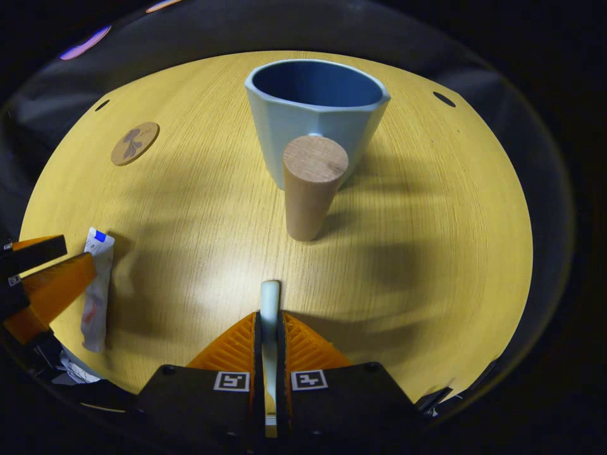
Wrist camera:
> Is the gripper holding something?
Yes, a thin, pale object
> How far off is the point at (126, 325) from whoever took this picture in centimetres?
The distance from the camera to the point at (126, 325) is 11.7 centimeters.
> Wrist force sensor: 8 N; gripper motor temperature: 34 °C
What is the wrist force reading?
The wrist force reading is 8 N.
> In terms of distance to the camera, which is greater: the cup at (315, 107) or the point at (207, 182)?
Seen from the camera, of the cup at (315, 107) and the point at (207, 182) the further one is the point at (207, 182).
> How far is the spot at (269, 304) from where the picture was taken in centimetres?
Judging by eye, the spot at (269, 304) is 13.3 centimeters from the camera.
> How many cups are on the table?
There is one cup on the table.
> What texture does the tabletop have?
Wood grain
